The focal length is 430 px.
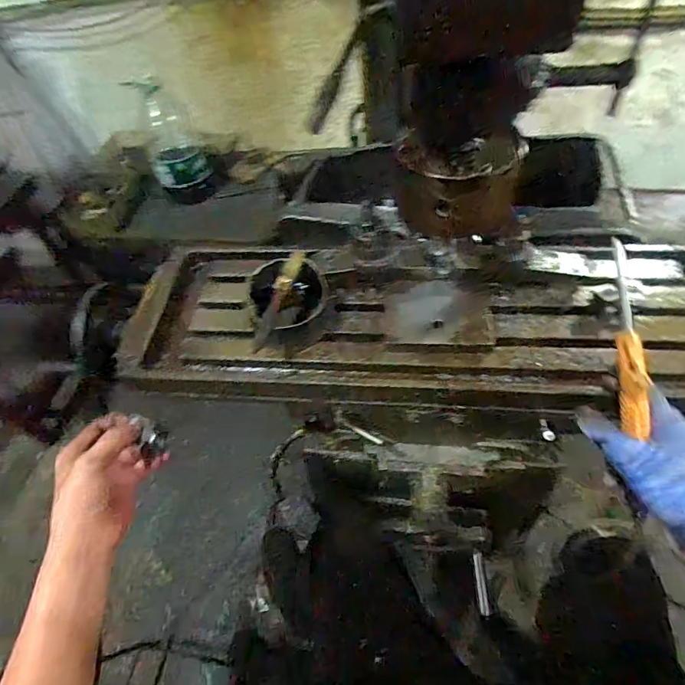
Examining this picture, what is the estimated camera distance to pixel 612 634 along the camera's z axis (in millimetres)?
498

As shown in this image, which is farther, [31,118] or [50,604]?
[31,118]

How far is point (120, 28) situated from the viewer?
1873mm

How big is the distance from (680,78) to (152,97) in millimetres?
1643

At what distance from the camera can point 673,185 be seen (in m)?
1.781

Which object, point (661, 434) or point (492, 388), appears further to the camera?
point (492, 388)

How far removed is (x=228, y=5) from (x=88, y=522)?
1.463 meters

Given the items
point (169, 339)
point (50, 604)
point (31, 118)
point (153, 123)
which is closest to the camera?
point (50, 604)

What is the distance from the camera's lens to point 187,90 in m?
1.328

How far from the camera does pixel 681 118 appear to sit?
149.2 centimetres

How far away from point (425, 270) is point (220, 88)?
1192mm

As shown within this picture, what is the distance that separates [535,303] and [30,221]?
168.8 cm

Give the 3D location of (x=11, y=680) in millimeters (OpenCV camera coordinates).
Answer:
(-219, 224, 287)

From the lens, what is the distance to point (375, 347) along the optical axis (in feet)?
1.814

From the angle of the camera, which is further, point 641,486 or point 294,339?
point 294,339

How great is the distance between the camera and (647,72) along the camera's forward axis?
139.6 centimetres

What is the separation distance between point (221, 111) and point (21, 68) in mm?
973

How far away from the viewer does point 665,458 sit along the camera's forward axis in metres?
0.352

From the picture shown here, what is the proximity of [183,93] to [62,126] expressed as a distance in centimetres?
86.8

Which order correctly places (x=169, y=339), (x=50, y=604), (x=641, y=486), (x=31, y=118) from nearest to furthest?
(x=50, y=604) < (x=641, y=486) < (x=169, y=339) < (x=31, y=118)

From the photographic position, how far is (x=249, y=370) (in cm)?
54.0

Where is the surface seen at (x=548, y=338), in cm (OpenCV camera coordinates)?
(24.8, -0.5, 52.1)

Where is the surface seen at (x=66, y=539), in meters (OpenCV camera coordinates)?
(-0.213, 0.152, 0.334)
